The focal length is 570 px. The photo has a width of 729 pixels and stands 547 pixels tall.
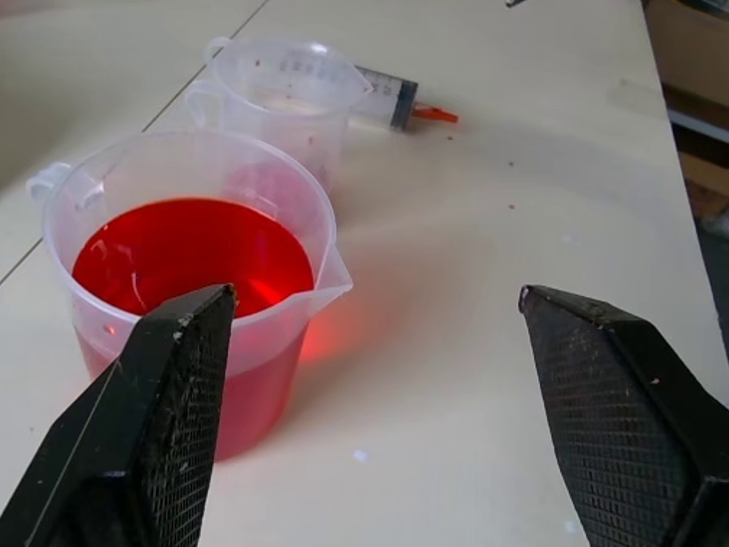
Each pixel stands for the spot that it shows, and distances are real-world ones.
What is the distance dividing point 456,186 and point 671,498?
343 mm

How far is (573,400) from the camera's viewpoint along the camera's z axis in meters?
0.085

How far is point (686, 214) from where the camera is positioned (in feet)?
1.435

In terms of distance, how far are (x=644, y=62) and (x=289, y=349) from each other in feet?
1.878

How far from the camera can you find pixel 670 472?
0.064 meters

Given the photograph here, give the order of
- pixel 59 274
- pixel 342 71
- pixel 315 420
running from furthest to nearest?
pixel 342 71, pixel 315 420, pixel 59 274

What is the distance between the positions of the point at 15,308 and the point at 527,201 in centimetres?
32.2

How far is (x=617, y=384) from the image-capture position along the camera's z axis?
0.073 m

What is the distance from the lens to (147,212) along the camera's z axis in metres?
0.226

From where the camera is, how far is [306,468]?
24.5 cm

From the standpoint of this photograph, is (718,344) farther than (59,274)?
Yes

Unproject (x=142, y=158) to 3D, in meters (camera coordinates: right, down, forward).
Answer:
(-0.086, -0.044, 0.212)

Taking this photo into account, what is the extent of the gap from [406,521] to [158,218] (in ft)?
0.535

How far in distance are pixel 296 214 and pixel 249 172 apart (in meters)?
0.025

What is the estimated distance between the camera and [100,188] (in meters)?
0.205

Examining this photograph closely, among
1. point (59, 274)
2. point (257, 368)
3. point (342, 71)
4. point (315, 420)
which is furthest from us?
point (342, 71)

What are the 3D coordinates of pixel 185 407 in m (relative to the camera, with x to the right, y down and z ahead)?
(-0.023, 0.017, 0.072)

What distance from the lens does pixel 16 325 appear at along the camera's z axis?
10.15 inches

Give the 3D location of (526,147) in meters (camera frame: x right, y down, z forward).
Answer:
(0.125, -0.098, 0.446)

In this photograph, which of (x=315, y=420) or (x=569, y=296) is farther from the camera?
(x=315, y=420)

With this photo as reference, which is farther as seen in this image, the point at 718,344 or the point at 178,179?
the point at 718,344

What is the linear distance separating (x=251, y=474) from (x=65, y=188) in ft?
0.448

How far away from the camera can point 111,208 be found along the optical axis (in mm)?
212
